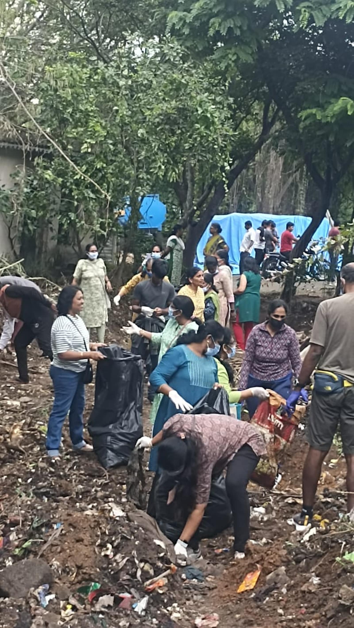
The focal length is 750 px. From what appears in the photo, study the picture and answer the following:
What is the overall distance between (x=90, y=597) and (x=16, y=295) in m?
4.63

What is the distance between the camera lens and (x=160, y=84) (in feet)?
43.0

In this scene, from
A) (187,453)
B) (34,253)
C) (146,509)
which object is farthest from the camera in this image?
(34,253)

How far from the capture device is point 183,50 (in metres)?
13.7

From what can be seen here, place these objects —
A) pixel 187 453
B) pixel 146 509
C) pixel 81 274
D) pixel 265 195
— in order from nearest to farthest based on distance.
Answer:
pixel 187 453 → pixel 146 509 → pixel 81 274 → pixel 265 195

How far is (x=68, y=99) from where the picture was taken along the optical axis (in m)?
12.3

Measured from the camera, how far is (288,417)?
631 centimetres

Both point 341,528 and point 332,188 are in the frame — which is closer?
point 341,528

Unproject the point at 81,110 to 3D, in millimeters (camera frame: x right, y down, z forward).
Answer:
(-1567, -3348, 12383)

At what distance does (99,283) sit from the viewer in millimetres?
9828

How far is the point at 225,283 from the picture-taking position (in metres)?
9.99

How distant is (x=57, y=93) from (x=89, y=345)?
7.07 m

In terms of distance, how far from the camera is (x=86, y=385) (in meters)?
9.63

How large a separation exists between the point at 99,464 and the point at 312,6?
10.0 m

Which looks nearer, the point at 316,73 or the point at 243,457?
the point at 243,457

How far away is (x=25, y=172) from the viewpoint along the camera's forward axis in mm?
12961

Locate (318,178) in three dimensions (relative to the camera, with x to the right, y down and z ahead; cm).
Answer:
(320, -306, 1706)

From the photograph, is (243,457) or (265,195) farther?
(265,195)

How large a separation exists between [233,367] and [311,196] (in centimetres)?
1753

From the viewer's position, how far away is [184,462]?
4.62m

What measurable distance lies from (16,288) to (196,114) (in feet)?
20.0

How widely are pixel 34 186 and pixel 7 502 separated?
26.9ft

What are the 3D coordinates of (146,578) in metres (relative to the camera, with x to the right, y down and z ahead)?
(-0.18, 1.57, 4.49)
